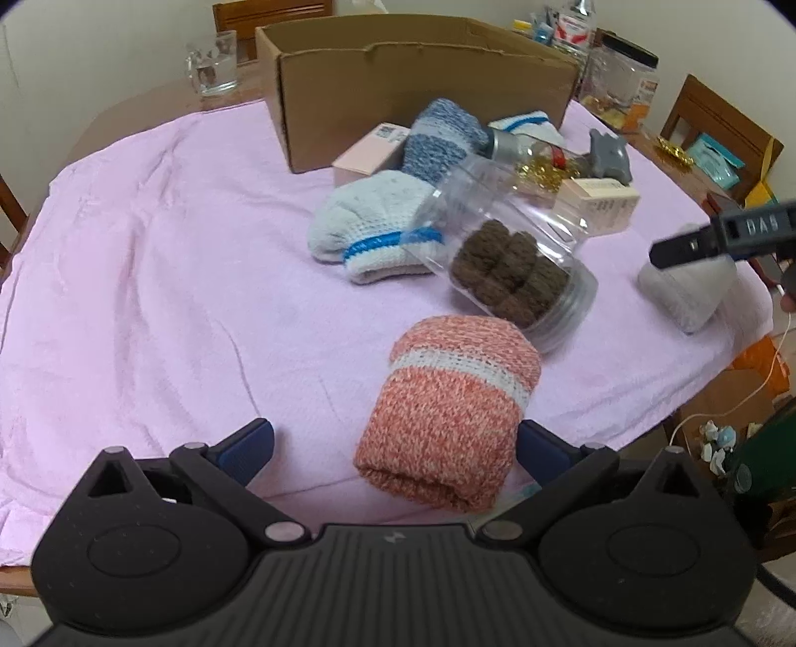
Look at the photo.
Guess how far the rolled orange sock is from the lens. 13.4 cm, roughly.
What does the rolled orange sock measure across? Approximately 5.7 cm.
